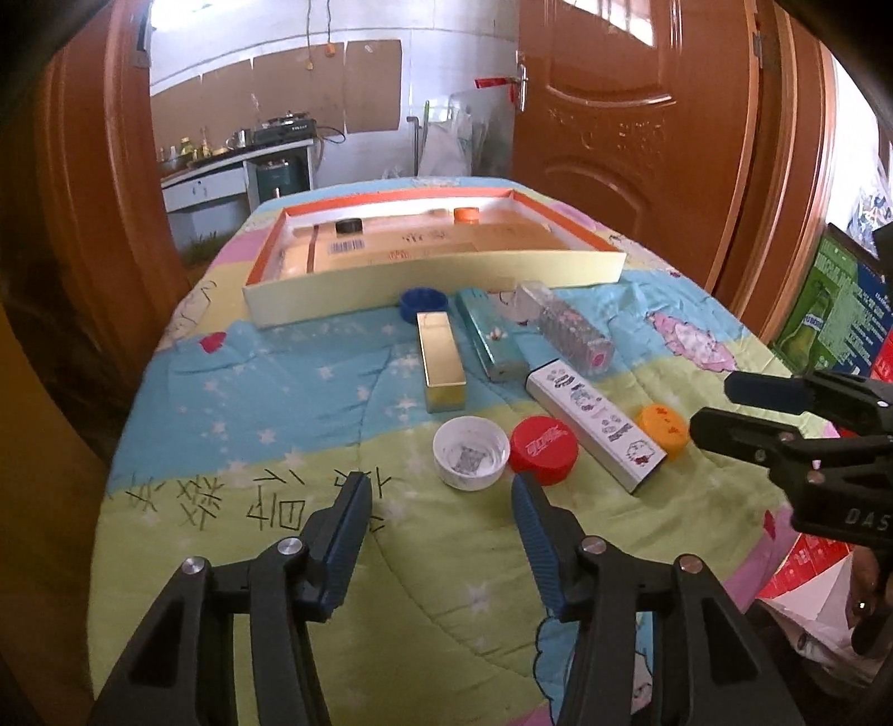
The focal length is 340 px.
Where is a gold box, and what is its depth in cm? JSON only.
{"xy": [445, 376], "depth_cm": 15.8}
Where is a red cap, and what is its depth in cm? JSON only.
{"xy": [544, 444], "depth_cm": 13.6}
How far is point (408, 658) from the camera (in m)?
0.085
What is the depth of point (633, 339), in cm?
21.2
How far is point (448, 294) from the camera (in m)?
0.234
